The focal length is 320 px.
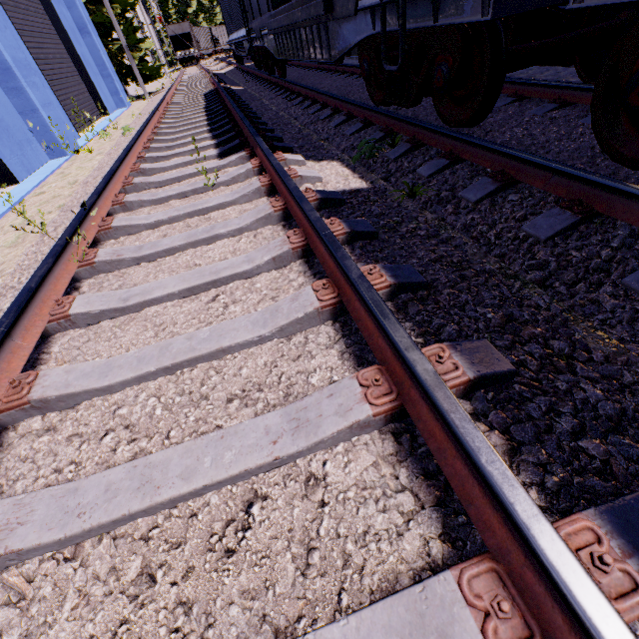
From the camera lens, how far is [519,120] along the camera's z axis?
4105 mm

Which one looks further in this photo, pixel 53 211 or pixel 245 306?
pixel 53 211

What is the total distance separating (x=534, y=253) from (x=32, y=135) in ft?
35.3

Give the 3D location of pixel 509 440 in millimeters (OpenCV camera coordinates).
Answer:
(760, 485, 1276)

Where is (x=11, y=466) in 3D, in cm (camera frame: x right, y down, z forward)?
(-151, 72, 157)

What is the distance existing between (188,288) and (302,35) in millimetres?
7236

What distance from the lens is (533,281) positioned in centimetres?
205

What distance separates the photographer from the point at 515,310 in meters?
1.87

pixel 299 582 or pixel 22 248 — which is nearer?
pixel 299 582

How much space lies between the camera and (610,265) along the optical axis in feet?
6.42

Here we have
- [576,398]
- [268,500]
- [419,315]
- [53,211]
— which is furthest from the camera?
[53,211]

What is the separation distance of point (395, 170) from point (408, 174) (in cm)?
24

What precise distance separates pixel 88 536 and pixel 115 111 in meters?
19.4

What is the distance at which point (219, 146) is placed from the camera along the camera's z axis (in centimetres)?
585

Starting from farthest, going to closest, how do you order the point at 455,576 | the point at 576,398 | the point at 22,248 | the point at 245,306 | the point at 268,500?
1. the point at 22,248
2. the point at 245,306
3. the point at 576,398
4. the point at 268,500
5. the point at 455,576

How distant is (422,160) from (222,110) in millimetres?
6805

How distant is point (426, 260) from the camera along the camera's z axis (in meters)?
2.31

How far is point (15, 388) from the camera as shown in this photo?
173 centimetres

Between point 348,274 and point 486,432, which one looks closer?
point 486,432

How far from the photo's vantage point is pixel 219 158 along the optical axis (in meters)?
5.26

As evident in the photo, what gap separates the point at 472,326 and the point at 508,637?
1280 mm

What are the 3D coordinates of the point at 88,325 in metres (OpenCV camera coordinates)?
(-1.70, 0.05, 2.35)

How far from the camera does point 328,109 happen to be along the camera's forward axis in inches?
263
